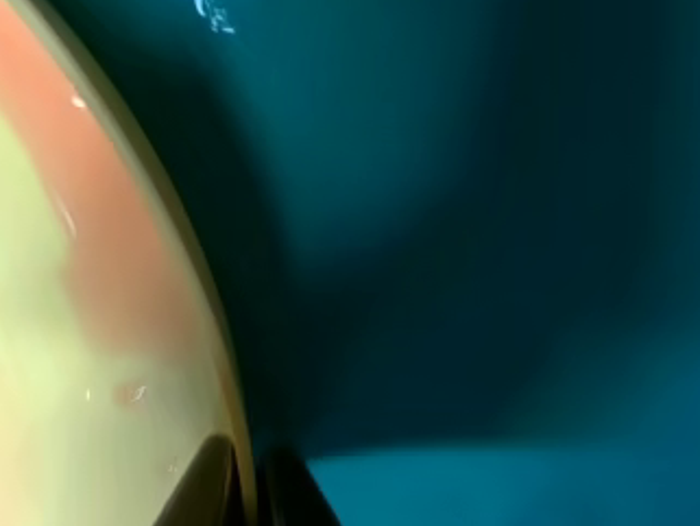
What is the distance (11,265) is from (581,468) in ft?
0.27

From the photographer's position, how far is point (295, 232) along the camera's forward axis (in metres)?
0.09

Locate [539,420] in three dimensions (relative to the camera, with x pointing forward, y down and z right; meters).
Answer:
(0.097, 0.020, 0.024)

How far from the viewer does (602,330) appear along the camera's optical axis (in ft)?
0.30

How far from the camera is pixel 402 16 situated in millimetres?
78

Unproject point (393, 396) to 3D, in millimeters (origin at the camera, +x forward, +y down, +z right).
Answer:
(98, 18, 5)

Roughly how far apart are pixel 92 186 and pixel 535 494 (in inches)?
2.85

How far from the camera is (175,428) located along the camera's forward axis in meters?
0.10

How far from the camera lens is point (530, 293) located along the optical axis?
0.09 meters

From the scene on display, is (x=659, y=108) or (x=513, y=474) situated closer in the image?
(x=659, y=108)

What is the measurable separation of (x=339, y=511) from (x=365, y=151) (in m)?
0.06

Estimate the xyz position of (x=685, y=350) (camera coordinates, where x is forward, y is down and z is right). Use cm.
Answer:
(9.1, 1.0, 3.9)

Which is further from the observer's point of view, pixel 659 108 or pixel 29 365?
pixel 29 365

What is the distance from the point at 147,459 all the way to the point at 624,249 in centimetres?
7.0

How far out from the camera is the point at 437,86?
81 mm

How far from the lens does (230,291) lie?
95 millimetres

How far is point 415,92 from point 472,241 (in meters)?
0.02

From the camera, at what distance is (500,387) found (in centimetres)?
9.6

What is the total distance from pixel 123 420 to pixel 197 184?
3.8 centimetres

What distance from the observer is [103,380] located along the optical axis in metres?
0.10
